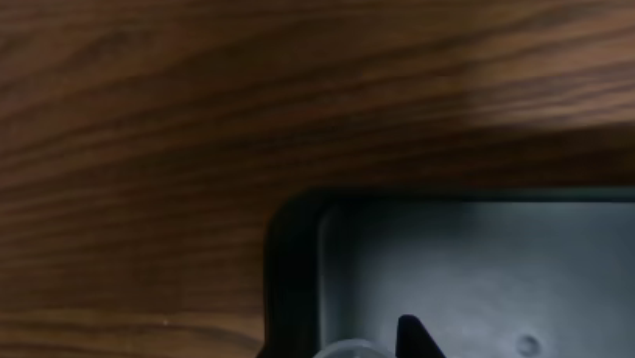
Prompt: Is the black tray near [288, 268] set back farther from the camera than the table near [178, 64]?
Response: no

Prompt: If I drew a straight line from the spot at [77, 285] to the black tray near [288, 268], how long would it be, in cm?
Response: My estimate is 10.4cm.

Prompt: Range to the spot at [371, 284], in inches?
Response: Approximately 8.0in.

